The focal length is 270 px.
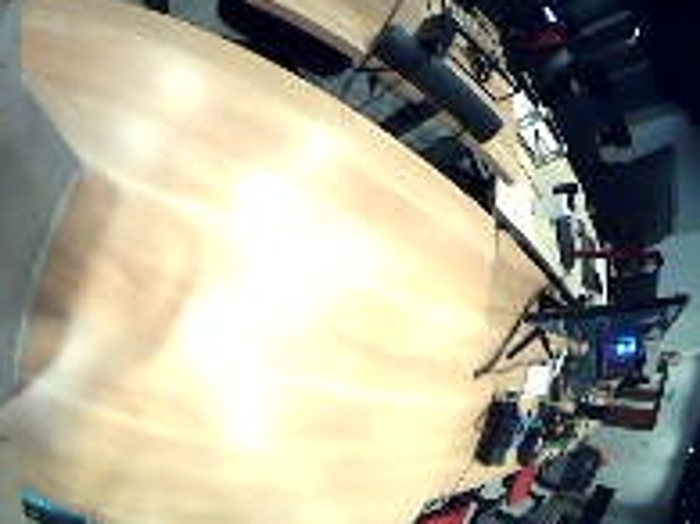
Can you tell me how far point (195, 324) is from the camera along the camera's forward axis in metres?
0.28

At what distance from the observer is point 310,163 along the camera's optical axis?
36.9cm

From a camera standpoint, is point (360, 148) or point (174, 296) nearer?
point (174, 296)

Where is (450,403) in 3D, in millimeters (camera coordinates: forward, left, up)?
(512, -211, -290)

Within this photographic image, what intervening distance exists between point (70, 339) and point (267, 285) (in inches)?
10.00

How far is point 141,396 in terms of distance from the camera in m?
0.24

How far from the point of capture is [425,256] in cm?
48.1

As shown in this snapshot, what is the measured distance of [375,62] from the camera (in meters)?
0.37

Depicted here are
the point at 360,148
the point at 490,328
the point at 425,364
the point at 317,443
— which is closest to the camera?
the point at 317,443

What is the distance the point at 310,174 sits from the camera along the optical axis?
36.8 centimetres

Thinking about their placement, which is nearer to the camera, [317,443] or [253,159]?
[253,159]

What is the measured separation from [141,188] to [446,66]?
494 millimetres

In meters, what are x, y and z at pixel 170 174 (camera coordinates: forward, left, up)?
(0.267, 0.215, 0.103)

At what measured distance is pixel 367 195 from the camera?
1.378 ft

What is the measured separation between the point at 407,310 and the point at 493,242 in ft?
1.05

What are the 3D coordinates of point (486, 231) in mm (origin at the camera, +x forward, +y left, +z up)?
(600, -320, 64)

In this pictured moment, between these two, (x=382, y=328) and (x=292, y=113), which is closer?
(x=292, y=113)

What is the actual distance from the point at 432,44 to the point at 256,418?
59.5 cm

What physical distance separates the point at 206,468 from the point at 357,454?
0.759 feet

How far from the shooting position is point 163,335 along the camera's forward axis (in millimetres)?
259

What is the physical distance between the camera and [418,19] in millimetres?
459

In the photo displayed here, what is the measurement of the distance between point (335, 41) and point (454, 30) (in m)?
0.19

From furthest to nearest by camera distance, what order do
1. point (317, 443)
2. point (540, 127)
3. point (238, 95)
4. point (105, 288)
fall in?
point (540, 127) > point (317, 443) > point (238, 95) > point (105, 288)
